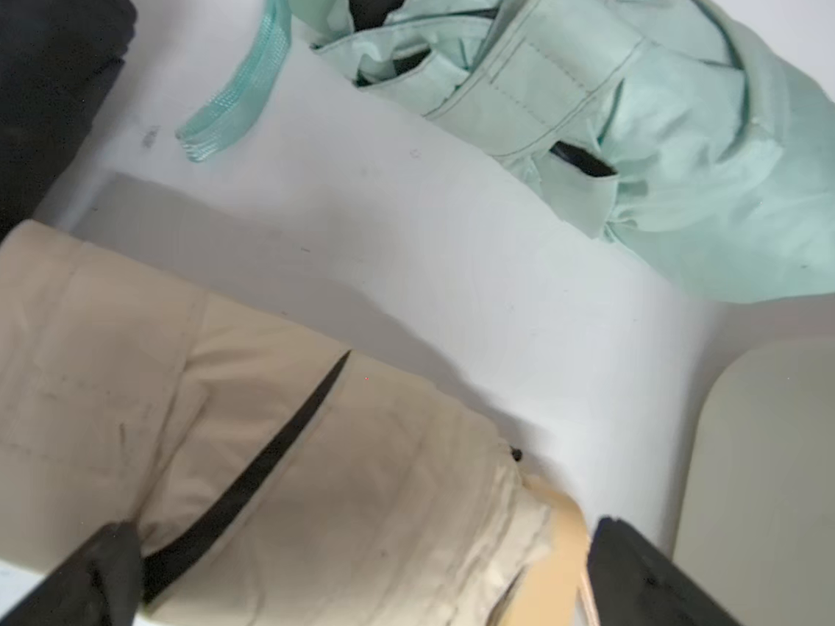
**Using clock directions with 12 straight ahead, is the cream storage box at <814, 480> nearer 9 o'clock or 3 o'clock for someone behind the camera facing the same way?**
3 o'clock

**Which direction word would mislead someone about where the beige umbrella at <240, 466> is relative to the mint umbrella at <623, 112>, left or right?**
Right

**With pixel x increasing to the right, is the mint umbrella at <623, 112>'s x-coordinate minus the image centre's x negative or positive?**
Positive

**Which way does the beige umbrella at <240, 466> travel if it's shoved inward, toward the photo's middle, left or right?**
Right

